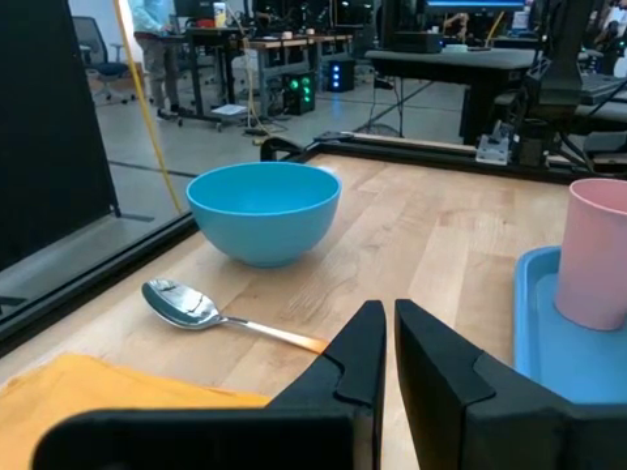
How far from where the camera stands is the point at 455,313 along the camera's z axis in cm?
36.8

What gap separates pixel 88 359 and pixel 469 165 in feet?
2.101

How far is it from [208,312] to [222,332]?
2.0 centimetres

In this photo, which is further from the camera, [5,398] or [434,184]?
[434,184]

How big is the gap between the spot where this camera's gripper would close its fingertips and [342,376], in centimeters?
4.4

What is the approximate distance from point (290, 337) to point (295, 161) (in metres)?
0.491

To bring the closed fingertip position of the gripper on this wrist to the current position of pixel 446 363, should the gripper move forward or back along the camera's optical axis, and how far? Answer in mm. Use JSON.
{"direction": "back", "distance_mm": 39}

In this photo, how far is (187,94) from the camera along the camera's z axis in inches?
185.15

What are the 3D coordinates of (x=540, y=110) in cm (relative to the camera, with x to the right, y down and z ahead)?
(35.1, -19.3, 62.8)

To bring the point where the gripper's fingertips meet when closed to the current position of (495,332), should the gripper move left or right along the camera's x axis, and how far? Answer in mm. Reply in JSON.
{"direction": "right", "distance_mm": 136}

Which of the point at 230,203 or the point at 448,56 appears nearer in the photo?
the point at 230,203

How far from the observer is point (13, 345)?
1.097 feet

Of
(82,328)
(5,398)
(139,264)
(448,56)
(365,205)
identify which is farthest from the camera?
(448,56)

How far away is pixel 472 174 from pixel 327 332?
0.486 m

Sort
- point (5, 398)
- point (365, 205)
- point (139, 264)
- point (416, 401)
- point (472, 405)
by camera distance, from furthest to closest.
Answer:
point (365, 205), point (139, 264), point (5, 398), point (416, 401), point (472, 405)

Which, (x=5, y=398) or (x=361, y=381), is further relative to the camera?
(x=5, y=398)

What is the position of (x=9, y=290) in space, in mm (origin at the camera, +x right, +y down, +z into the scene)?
(-1482, 273, 2170)

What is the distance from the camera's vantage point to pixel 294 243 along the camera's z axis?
40.1 centimetres

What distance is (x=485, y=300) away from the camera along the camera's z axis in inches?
15.23

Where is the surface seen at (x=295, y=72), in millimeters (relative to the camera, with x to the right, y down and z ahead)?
(-168, -1636, 4288)

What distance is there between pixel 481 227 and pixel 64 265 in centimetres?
240.9

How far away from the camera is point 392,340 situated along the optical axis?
0.331 meters

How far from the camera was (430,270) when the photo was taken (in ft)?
1.430

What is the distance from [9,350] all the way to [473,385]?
1.227 ft

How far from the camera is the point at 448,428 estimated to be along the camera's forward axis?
0.065 meters

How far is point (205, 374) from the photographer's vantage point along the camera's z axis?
0.309 m

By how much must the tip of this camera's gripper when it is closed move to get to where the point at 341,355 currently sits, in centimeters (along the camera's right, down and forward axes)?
(-1.4, 0.1, -3.4)
